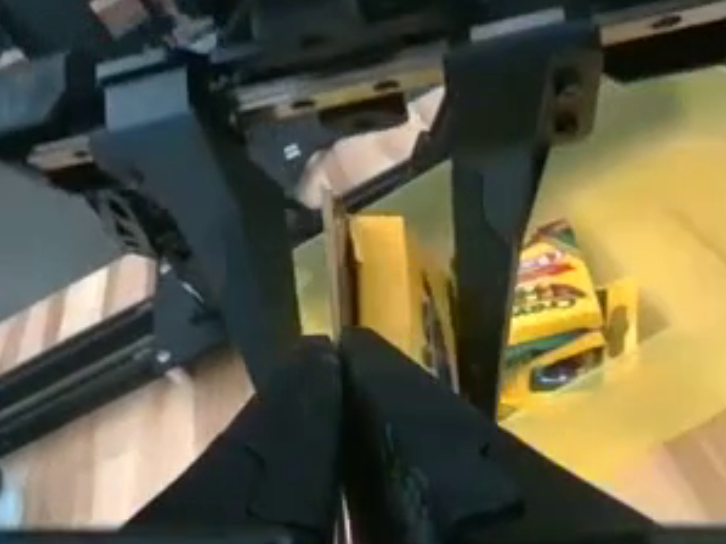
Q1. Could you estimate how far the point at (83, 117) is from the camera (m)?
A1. 0.179 m

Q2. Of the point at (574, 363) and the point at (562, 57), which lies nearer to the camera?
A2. the point at (562, 57)

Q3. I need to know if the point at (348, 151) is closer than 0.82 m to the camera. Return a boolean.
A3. true

